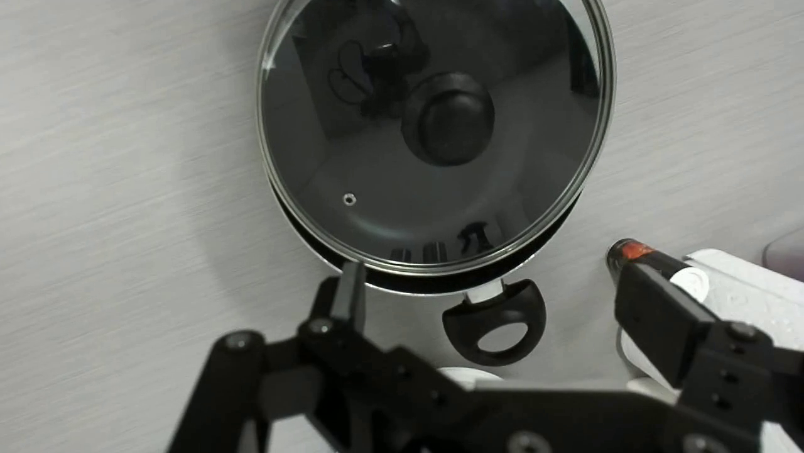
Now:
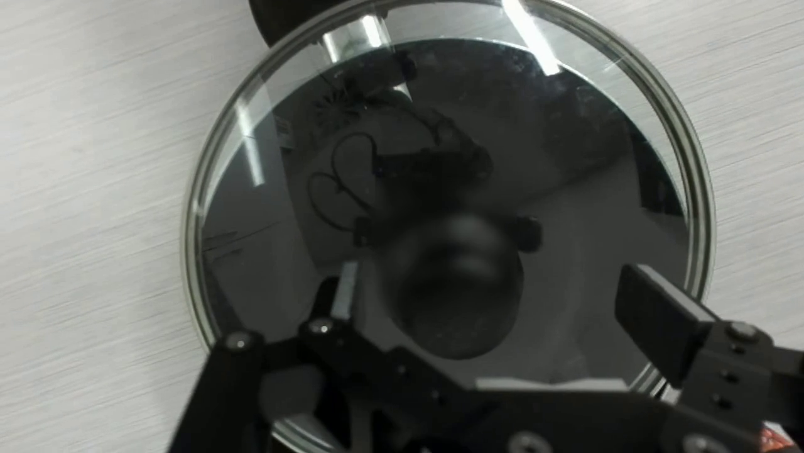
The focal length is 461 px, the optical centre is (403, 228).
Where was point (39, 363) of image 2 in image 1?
[97, 218]
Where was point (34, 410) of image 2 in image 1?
[96, 256]
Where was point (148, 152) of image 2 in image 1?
[178, 36]
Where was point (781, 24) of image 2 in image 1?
out of view
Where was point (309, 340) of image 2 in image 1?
on the gripper
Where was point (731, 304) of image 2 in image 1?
[628, 161]
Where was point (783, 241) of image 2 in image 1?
[667, 114]
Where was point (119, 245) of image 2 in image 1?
[158, 117]
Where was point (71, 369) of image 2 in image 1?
[125, 221]
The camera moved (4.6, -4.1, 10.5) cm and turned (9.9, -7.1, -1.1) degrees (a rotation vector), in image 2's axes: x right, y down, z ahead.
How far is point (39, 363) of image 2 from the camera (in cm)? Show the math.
In image 1: (97, 218)
Lens distortion: small
Without the rotation = (97, 218) rotated by (-9.9, 7.1, 1.1) degrees = (170, 291)
Shift in x = 170 - 39 = 131 px
Pixels from centre = 170 - 403 = -233 px
Depth = (focal length * move right - pixels from centre * move ahead) / shift = (461 * 4.6 - (-233) * 10.5) / 131 = (2120.6 - (-2446.5)) / 131 = 4567.1 / 131 = 34.9 cm
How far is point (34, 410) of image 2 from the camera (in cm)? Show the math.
In image 1: (96, 256)
Lens distortion: small
Without the rotation = (96, 256) rotated by (-9.9, 7.1, 1.1) degrees = (165, 328)
Shift in x = 165 - 34 = 131 px
Pixels from centre = 165 - 403 = -238 px
Depth = (focal length * move right - pixels from centre * move ahead) / shift = (461 * 4.6 - (-238) * 10.5) / 131 = (2120.6 - (-2499)) / 131 = 4619.6 / 131 = 35.3 cm
